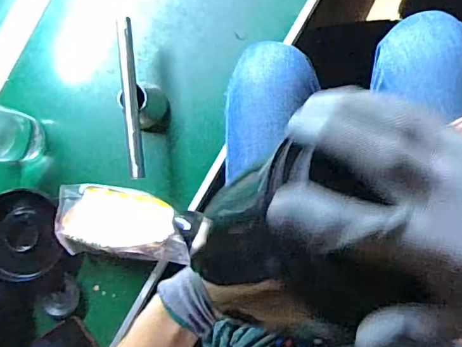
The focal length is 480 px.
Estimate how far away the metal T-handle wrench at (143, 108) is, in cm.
61.3
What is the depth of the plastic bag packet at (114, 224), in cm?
61.8
